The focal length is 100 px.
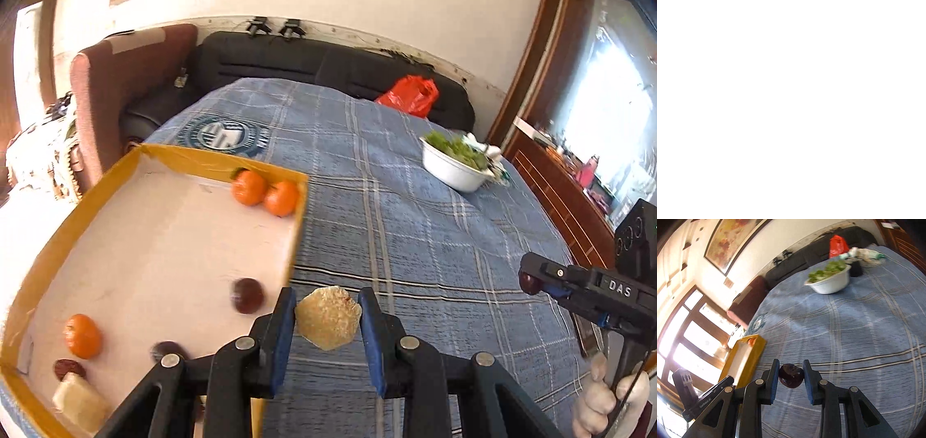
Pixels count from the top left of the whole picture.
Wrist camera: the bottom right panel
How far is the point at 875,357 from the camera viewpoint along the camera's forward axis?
12.1 centimetres

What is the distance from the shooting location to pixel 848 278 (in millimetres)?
223

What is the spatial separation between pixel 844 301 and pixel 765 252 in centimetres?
185.4

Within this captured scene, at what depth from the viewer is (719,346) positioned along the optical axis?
2.732m

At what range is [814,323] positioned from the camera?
9.86 inches

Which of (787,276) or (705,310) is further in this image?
(705,310)

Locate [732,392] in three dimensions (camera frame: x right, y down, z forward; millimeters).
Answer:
(-43, 43, 60)

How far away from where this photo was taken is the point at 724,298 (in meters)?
2.577

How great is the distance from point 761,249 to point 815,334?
75.13 inches

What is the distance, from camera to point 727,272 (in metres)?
1.778

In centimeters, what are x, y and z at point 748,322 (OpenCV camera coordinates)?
(-63.0, -20.5, 149.8)

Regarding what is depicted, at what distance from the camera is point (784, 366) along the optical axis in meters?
0.109

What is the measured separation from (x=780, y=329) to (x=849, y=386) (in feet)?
0.903

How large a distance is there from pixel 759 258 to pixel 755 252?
15.8cm

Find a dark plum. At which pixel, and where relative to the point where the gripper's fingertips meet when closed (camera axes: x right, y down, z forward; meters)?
(790,377), offset (0.000, 0.008, -0.027)

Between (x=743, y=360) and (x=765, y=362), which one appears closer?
(x=765, y=362)

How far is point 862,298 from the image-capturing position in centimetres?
19.2
